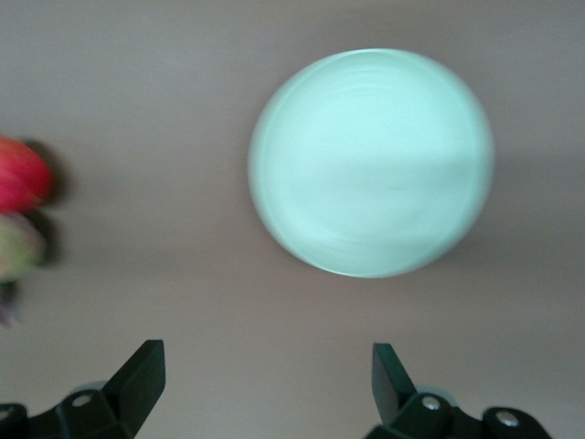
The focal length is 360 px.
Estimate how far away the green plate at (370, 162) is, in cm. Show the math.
True size ~ 22.6 cm
Edge pixels: (370, 49), (370, 276)
Size in the image = 276 - 49 = 227 px
Depth = focal length * true size / size in the image = 360 * 22.6 / 227 = 35.8 cm
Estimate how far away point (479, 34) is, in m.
0.330
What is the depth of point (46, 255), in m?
0.439
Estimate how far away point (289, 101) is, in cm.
34.4
